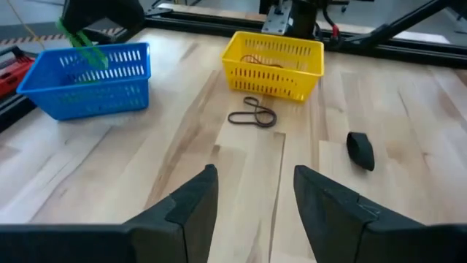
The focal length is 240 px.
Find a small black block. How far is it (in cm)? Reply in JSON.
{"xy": [359, 149], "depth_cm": 27.8}
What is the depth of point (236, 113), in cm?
34.5
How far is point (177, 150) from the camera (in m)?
0.291
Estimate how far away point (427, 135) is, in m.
0.326
